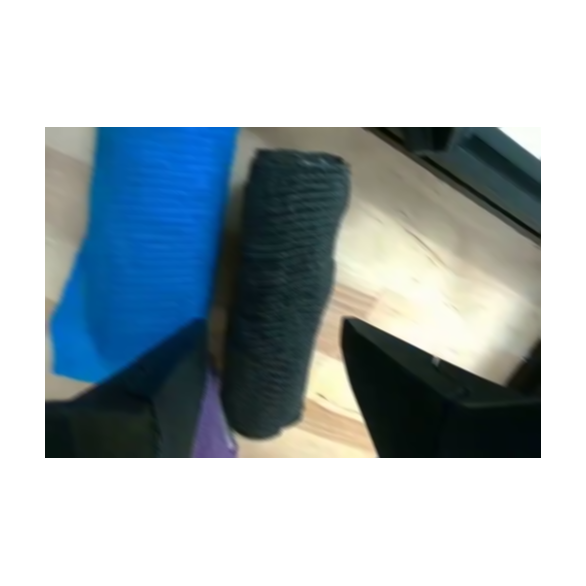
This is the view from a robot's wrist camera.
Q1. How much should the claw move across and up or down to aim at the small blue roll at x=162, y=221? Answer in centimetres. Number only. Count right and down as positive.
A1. (-3.7, -3.5)

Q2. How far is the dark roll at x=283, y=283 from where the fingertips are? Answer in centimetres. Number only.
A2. 1.6

